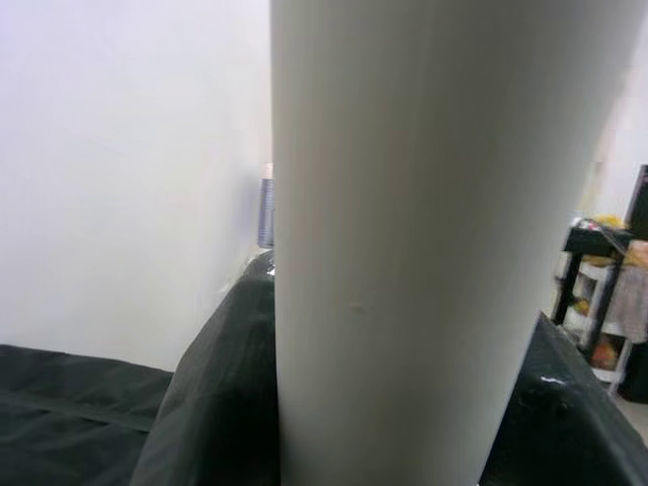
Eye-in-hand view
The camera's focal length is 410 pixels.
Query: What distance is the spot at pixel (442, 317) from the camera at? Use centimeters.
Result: 5.8
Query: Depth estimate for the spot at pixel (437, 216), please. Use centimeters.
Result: 5.2
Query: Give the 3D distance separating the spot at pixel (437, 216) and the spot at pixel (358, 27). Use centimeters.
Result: 2.4
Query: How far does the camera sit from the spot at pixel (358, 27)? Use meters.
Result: 0.046
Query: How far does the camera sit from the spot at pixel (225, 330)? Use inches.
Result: 2.4
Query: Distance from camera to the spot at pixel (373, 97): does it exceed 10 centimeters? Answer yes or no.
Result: no
